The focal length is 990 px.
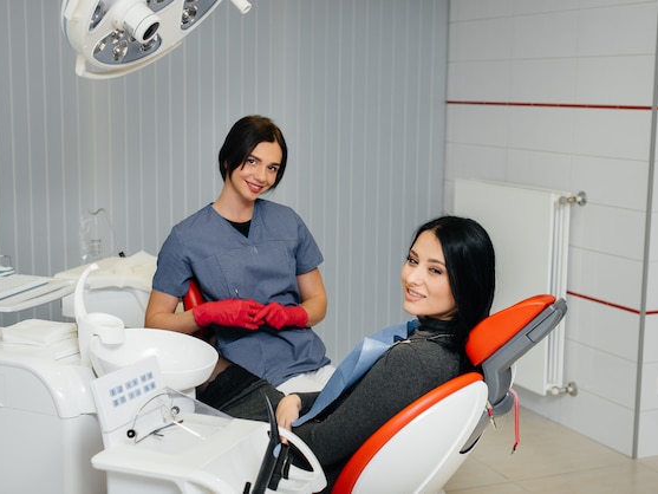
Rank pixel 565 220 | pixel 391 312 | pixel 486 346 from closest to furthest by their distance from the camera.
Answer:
1. pixel 486 346
2. pixel 565 220
3. pixel 391 312

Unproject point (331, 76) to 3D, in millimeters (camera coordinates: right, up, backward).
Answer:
(10, 727, -4211)

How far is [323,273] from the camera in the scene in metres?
4.32

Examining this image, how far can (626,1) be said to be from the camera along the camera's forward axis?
3470mm

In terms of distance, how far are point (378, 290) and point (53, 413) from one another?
2.38 meters

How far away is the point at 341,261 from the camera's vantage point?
4371 millimetres

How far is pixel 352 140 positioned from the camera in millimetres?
4313

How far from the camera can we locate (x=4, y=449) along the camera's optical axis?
237 cm

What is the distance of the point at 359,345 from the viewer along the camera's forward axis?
2.17 metres

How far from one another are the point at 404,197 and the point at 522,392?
102 centimetres

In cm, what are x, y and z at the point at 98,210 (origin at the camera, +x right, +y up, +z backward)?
(-83, 13, -356)

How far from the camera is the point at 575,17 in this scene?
3710 mm

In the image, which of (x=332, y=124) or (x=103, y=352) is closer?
(x=103, y=352)

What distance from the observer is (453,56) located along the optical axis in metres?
4.45

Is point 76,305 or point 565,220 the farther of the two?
point 565,220

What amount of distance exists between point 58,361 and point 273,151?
0.87 m

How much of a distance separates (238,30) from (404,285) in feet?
6.89

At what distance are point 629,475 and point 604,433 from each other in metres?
0.31

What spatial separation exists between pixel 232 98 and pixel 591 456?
1956mm

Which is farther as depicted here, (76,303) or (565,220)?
(565,220)

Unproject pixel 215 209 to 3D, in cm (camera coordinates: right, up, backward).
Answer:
(-33, 11, -289)

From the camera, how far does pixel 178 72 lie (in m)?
3.89

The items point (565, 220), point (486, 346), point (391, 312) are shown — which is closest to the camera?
point (486, 346)
